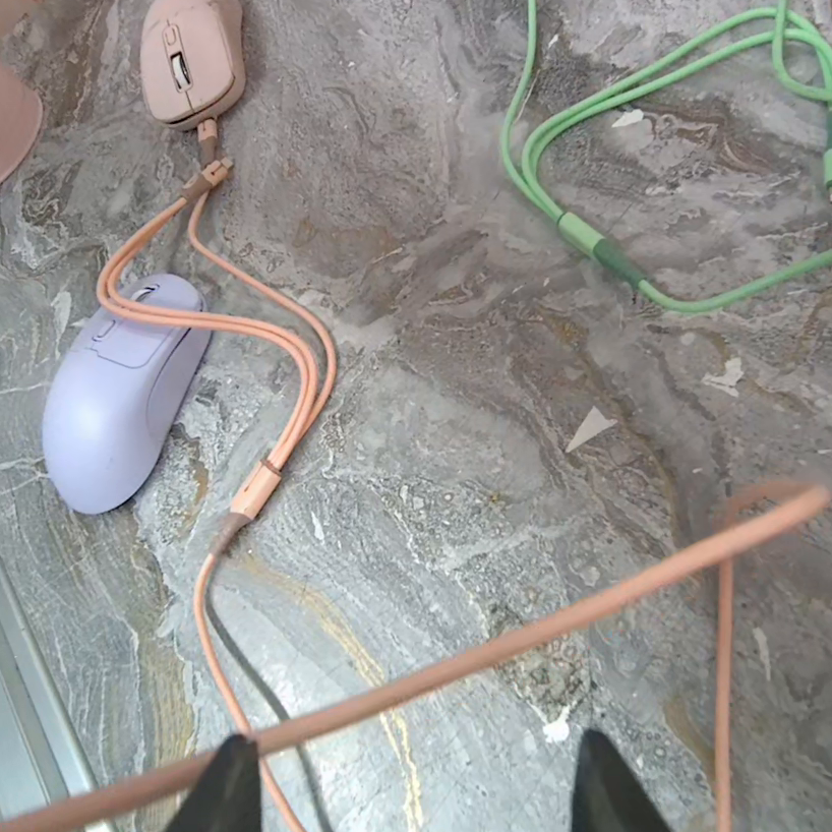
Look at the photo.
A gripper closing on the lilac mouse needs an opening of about 54 mm.
